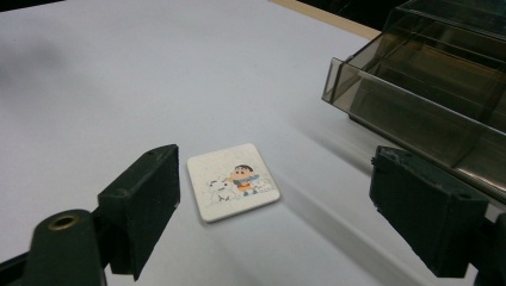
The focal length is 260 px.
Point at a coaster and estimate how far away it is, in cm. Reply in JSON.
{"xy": [233, 181], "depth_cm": 19.6}
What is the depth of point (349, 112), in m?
0.158
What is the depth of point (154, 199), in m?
0.075
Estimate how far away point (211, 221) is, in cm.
17.5
